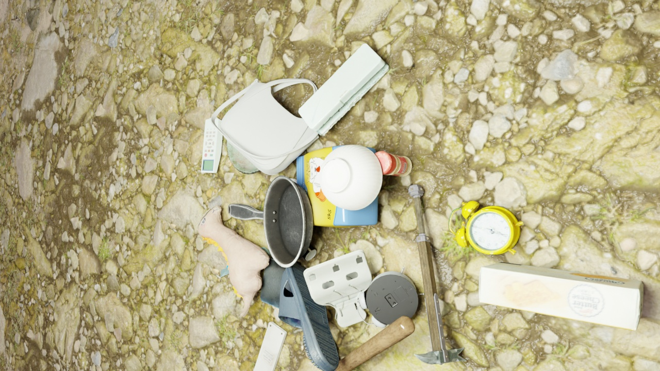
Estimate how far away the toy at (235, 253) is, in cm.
112.4
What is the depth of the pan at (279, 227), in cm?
104.1
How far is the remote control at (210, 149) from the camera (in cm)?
121.6
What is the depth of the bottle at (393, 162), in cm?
87.0
